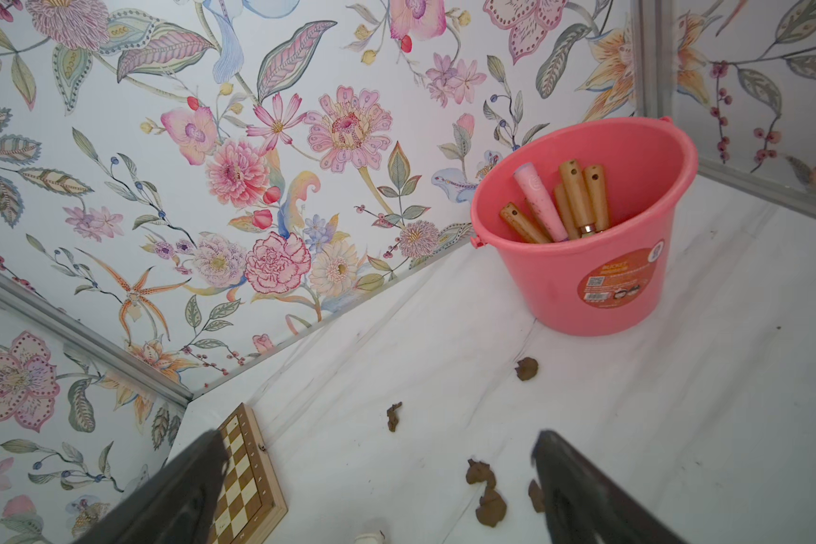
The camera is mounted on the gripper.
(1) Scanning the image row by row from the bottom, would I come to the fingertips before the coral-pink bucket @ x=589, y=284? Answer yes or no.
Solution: Yes.
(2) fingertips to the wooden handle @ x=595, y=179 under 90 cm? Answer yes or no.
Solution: Yes.
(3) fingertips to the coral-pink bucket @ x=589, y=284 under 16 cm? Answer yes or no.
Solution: No.
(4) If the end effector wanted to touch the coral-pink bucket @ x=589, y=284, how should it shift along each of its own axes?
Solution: Right 22.5 cm; down 7.3 cm; forward 23.5 cm.
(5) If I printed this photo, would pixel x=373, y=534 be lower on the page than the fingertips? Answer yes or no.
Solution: Yes.
